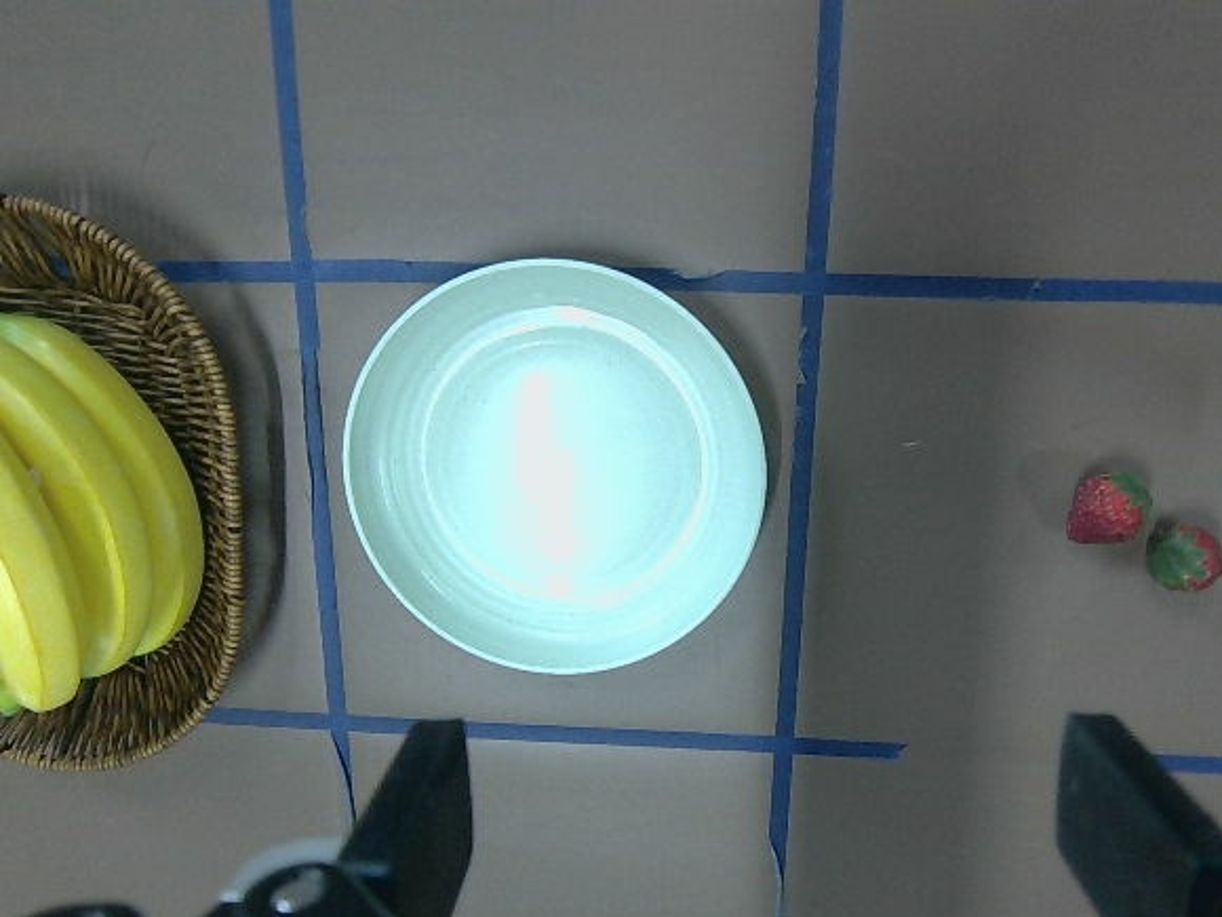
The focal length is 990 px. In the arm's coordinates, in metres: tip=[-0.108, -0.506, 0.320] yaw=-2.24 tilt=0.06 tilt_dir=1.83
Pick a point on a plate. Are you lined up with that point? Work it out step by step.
Plate: pixel (555, 464)
Spot straight below the gripper: (756, 420)
Gap right in the picture ≈ -0.096 m
Gap up in the picture ≈ -0.024 m
Picture right, in the arm's axes = (cos(yaw), sin(yaw)) = (cos(-2.24), sin(-2.24)) = (-0.620, -0.784)
Picture up, in the arm's axes = (-sin(yaw), cos(yaw)) = (0.784, -0.620)
Move = gap right · picture right + gap up · picture up = -0.096 · (-0.620, -0.784) + (-0.024) · (0.784, -0.620) = (0.041, 0.090) m
Goal = tip + move = (-0.108, -0.506) + (0.041, 0.090) = (-0.067, -0.416) m
Distance to move = √(0.041² + 0.090²) = 0.099 m
Lined up (within 0.02 m)? 0.099 ≥ 0.02, so no
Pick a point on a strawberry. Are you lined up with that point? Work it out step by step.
Strawberry: pixel (1111, 504)
Spot straight below the gripper: (756, 420)
Gap right in the picture ≈ 0.159 m
Gap up in the picture ≈ -0.039 m
Picture right, in the arm's axes = (cos(yaw), sin(yaw)) = (cos(-2.24), sin(-2.24)) = (-0.620, -0.784)
Picture up, in the arm's axes = (-sin(yaw), cos(yaw)) = (0.784, -0.620)
Move = gap right · picture right + gap up · picture up = 0.159 · (-0.620, -0.784) + (-0.039) · (0.784, -0.620) = (-0.129, -0.100) m
Goal = tip + move = (-0.108, -0.506) + (-0.129, -0.100) = (-0.237, -0.606) m
Distance to move = √((-0.129)² + (-0.100)²) = 0.163 m
Lined up (within 0.02 m)? 0.163 ≥ 0.02, so no
